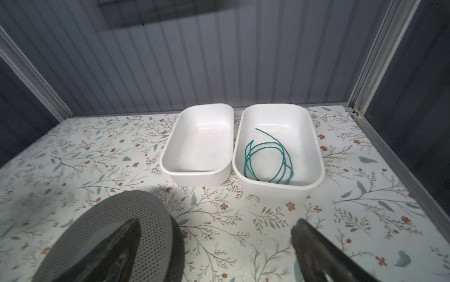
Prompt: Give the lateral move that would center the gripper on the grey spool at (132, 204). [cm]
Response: Left: 14.8 centimeters.

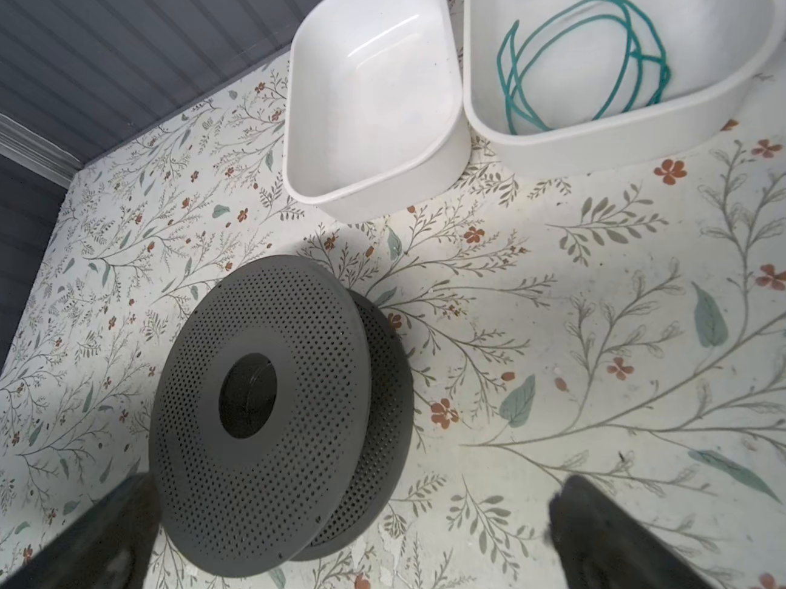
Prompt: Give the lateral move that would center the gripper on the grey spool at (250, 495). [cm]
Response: Left: 6.3 centimeters.

